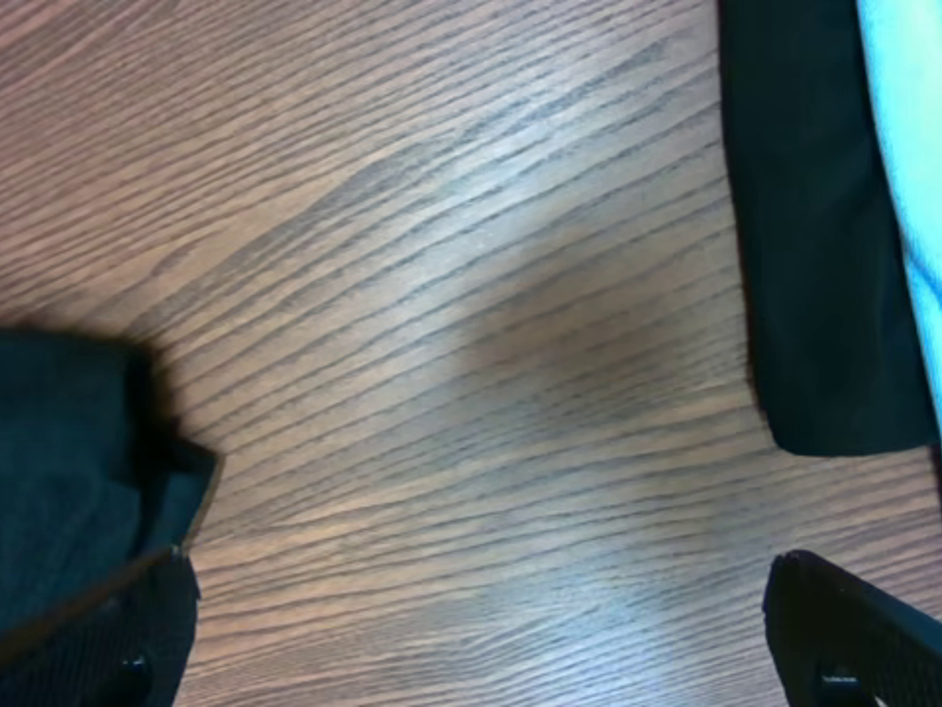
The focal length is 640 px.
> Quick sanity check: is the black garment seen at (835, 350) closer than 30 cm to the end effector tips? Reply YES or NO.
YES
